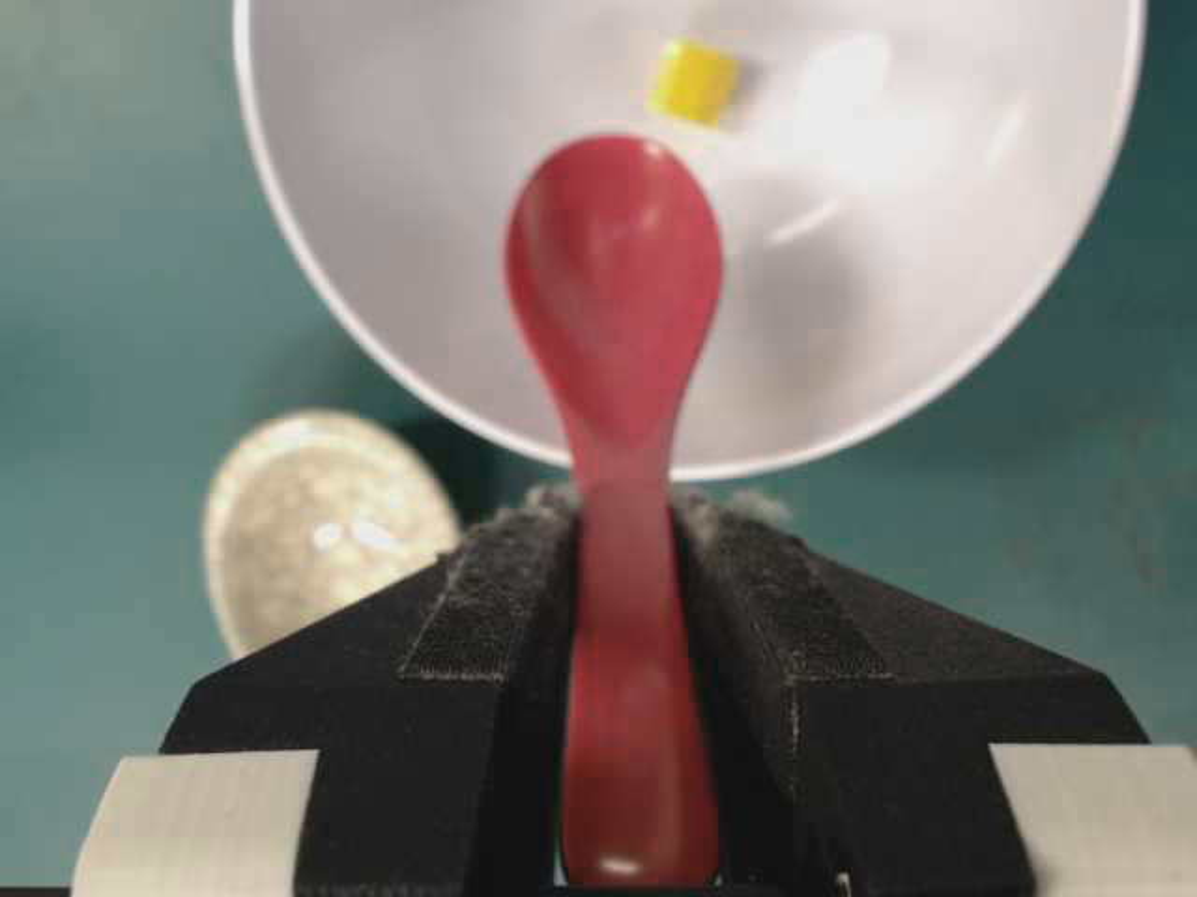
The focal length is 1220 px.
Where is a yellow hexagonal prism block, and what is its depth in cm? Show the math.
Location: (694, 79)
Edges: (659, 72), (735, 93)
Size in the image = √((735 - 659)² + (93 - 72)²) = 79 px
True size ≈ 1.7 cm
Distance from the camera = focal length × true size / size in the image = 1220 × 1.7 / 79 = 26.3 cm
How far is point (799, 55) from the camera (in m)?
0.257
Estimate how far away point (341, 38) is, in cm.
24.0
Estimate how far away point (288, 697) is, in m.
0.087
